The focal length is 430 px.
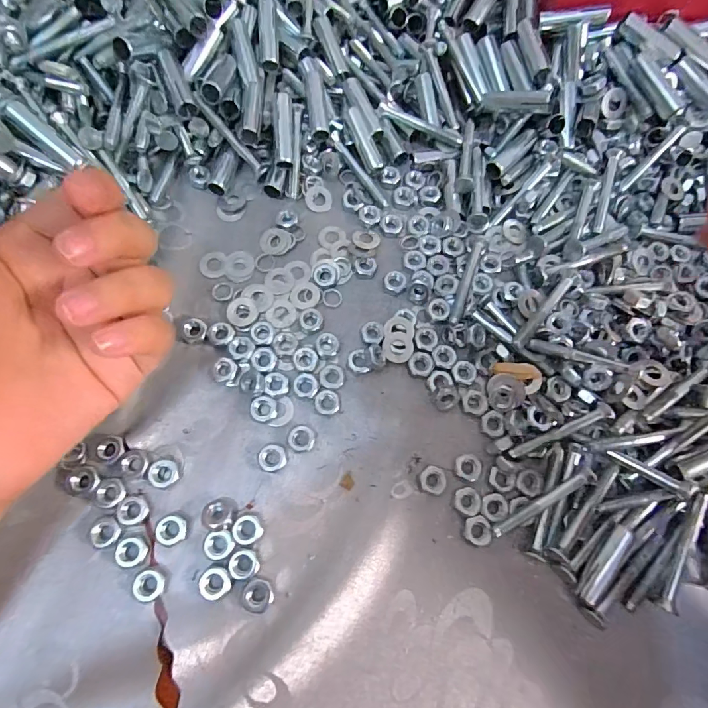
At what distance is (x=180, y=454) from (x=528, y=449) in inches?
6.70

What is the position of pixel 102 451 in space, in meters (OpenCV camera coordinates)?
(-0.119, 0.046, 0.205)

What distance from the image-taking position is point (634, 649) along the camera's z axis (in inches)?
7.81

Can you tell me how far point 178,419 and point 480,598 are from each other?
16.8cm

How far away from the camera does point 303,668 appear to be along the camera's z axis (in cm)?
18.5

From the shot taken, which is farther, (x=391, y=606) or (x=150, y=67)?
(x=150, y=67)

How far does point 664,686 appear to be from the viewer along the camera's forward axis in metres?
0.20

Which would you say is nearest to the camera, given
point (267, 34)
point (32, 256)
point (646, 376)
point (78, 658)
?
point (32, 256)

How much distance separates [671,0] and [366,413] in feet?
0.99

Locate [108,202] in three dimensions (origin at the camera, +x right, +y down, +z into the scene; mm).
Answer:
(-83, -51, 147)

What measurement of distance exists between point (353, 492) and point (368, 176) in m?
0.18

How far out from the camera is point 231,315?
234mm

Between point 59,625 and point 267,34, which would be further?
point 267,34

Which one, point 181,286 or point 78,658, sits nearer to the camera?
point 78,658

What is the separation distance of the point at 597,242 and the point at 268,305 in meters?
0.19

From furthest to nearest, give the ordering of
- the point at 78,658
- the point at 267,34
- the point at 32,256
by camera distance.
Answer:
1. the point at 267,34
2. the point at 78,658
3. the point at 32,256

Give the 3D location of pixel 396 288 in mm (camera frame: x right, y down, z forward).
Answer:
(24, -37, 247)

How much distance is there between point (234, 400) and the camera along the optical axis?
22.2 cm

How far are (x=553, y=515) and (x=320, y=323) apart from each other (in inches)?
5.94

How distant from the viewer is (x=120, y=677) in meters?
0.18

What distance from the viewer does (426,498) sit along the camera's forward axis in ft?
0.69

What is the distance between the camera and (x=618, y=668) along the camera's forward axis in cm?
19.5

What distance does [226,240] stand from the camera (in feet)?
0.82
